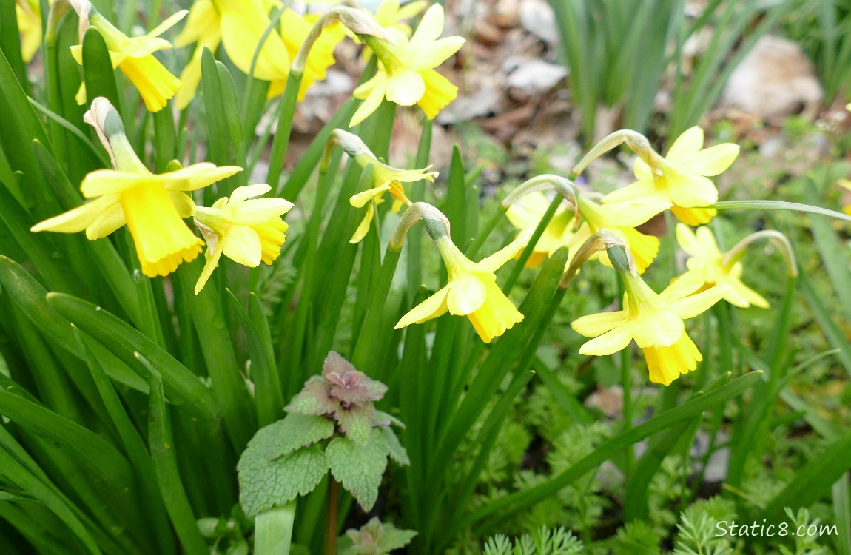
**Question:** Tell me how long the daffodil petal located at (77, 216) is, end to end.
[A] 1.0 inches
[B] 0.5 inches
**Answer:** A

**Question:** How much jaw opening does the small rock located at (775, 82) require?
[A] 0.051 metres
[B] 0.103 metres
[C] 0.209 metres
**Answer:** B

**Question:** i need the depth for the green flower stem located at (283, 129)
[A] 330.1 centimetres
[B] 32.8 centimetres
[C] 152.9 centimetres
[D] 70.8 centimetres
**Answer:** B

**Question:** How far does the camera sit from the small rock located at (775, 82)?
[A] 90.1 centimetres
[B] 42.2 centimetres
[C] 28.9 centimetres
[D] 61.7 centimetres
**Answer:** A

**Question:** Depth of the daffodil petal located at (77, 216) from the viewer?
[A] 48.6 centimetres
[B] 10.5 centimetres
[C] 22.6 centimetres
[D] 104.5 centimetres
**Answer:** C

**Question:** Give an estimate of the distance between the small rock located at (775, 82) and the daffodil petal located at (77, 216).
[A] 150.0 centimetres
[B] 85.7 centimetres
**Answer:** B

